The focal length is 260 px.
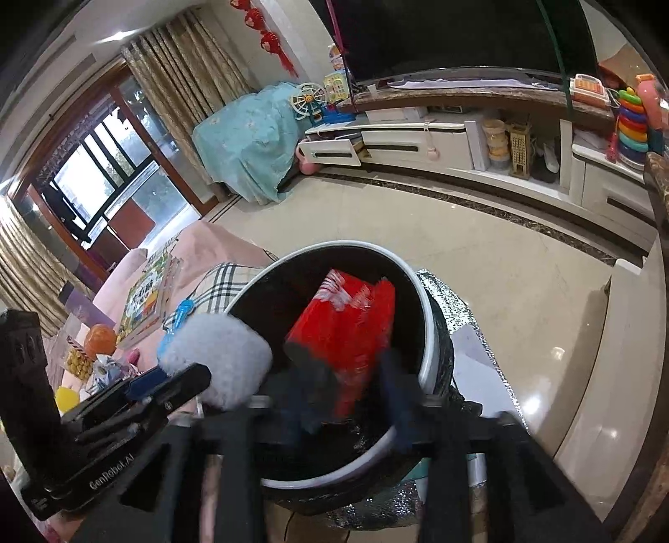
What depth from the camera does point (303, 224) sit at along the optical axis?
1.344 m

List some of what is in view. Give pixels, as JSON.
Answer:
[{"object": "red snack wrapper", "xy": [347, 330]}]

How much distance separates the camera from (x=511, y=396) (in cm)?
31.4

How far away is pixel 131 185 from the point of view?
2625mm

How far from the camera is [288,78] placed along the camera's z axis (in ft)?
4.952

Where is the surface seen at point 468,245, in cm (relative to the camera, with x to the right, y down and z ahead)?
(43.5, -13.9, 79.0)

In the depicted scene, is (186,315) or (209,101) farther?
(209,101)

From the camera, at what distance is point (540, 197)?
657 mm

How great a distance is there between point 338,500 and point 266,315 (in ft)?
0.635

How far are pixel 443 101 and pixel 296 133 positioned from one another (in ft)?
3.693

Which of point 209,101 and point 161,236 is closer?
point 209,101

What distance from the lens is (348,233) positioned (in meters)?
1.121

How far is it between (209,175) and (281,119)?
110.2 cm

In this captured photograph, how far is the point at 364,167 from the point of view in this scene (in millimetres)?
1393

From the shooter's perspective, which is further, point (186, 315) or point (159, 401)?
point (186, 315)

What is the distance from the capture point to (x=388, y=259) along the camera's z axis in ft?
0.612

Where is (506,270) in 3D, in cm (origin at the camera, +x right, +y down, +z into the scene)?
(50.8, -5.0, 66.8)

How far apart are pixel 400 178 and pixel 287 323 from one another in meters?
1.163
